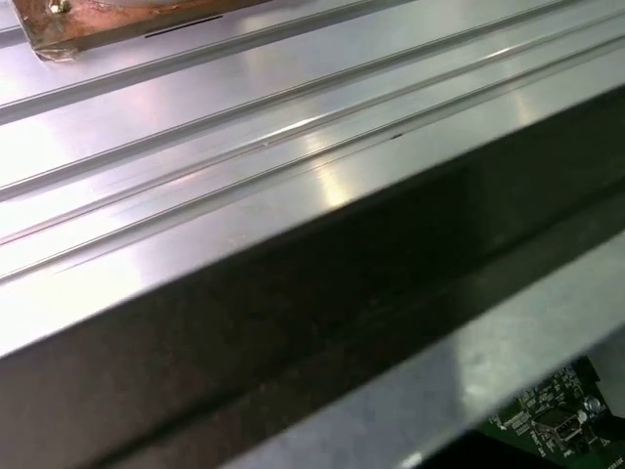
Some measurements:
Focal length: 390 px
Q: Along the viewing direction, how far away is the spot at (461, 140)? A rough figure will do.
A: 9 in.
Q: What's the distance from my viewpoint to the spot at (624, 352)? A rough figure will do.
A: 8 in.
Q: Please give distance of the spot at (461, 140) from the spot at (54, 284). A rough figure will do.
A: 9 in.
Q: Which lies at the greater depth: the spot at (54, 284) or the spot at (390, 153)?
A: The spot at (390, 153).
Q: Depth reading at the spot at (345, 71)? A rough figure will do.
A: 9 in.
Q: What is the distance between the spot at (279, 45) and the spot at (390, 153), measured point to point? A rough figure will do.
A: 3 in.
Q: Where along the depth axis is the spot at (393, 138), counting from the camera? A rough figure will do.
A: 9 in.
